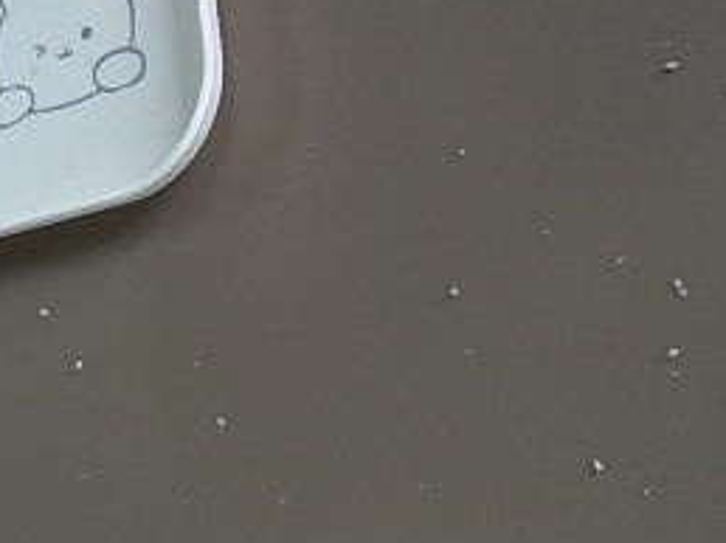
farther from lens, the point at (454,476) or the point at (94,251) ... the point at (94,251)
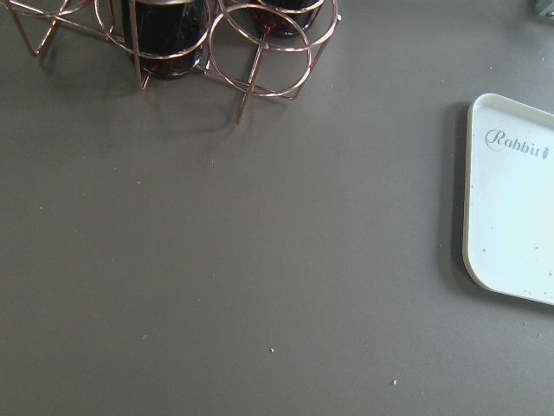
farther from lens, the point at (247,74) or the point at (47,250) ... the point at (247,74)
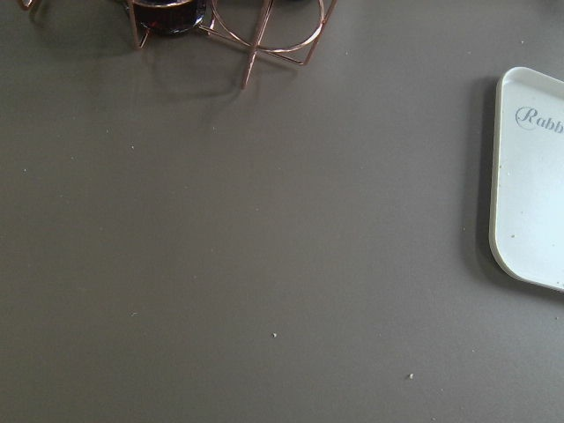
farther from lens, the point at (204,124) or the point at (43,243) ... the point at (204,124)
